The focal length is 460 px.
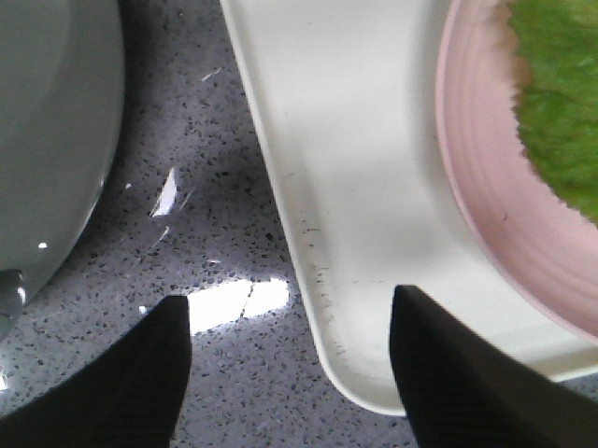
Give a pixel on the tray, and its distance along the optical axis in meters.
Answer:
[318, 140], 0.198 meters

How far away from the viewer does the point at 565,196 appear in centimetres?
19.0

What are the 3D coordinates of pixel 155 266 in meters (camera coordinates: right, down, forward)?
(-0.061, 0.029, 0.211)

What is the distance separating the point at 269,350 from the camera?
0.210 metres

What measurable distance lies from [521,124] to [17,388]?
256mm

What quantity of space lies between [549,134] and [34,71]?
20.9 cm

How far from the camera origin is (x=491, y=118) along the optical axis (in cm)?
19.6

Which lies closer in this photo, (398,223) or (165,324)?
(165,324)

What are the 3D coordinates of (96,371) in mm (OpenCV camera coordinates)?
(-33, 29, 79)

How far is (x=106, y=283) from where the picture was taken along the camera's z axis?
213mm

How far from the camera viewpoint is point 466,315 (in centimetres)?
20.0

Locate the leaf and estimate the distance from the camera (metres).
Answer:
[561,94], 0.178 metres

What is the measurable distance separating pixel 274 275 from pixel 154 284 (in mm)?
55

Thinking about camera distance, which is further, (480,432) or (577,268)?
(577,268)

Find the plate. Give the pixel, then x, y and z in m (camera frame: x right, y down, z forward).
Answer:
(485, 205), at (0.081, 0.001, 0.191)

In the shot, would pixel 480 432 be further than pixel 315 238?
No

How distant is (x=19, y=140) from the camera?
0.620 feet

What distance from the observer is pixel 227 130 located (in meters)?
0.205

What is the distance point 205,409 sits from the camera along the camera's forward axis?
0.214m
